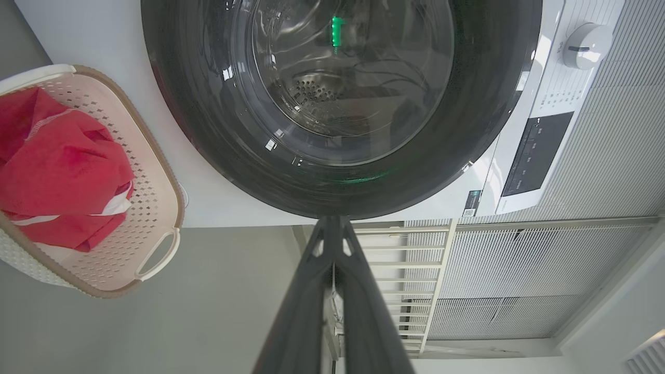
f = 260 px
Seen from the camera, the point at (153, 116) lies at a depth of 386 millimetres.
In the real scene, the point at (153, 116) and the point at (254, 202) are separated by 215 millimetres, point to point.
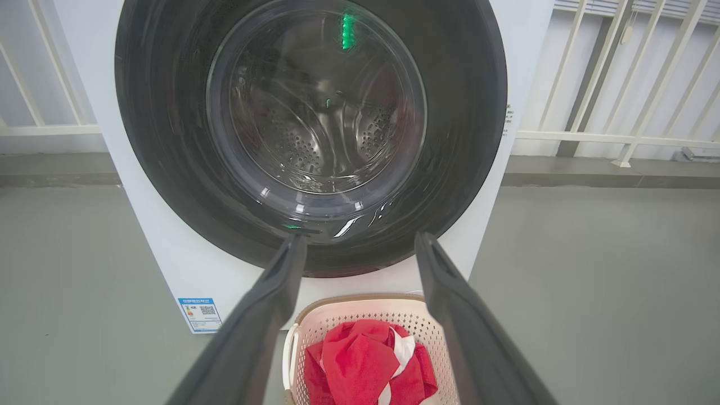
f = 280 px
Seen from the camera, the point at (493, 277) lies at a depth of 769 millimetres.
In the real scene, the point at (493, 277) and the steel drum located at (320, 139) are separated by 633 millimetres, point to point.
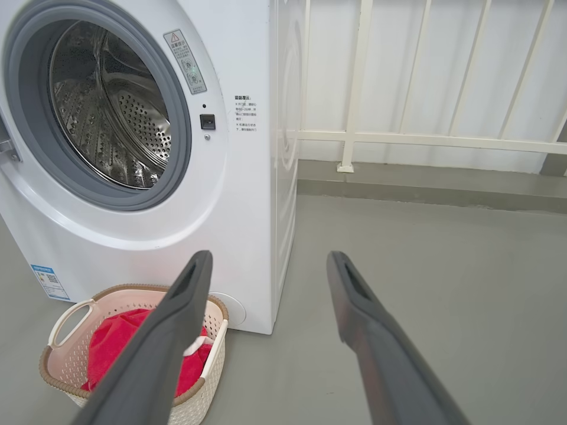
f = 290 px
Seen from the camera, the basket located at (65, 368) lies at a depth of 453 millimetres.
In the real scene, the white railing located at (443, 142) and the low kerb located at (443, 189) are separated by 190 millimetres, point to point.
